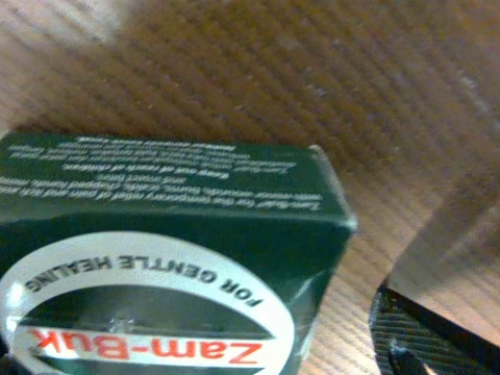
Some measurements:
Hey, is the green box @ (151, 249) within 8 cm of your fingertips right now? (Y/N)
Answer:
Y
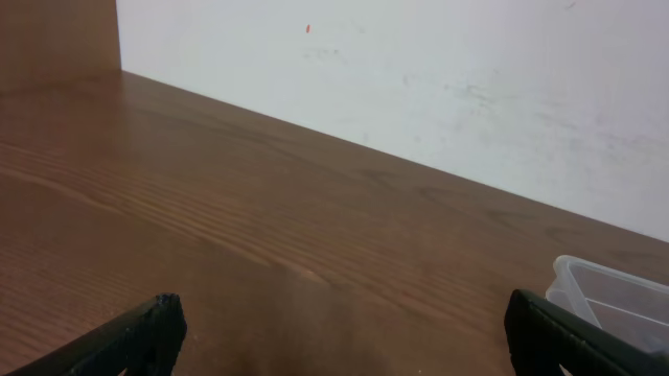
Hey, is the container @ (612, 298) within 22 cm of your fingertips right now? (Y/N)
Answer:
N
